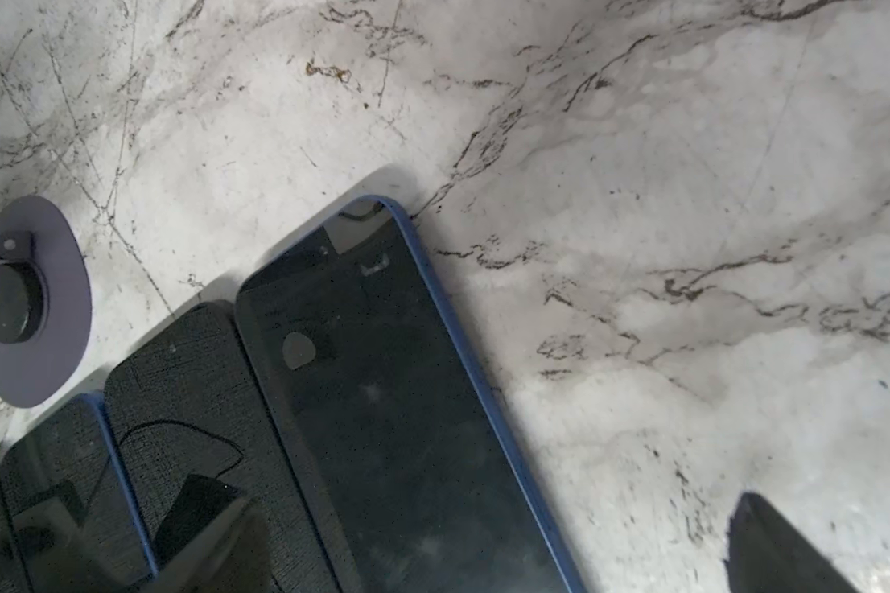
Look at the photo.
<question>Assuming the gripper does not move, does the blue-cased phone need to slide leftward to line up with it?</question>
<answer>No.</answer>
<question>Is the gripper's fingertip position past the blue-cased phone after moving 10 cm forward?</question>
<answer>Yes.</answer>
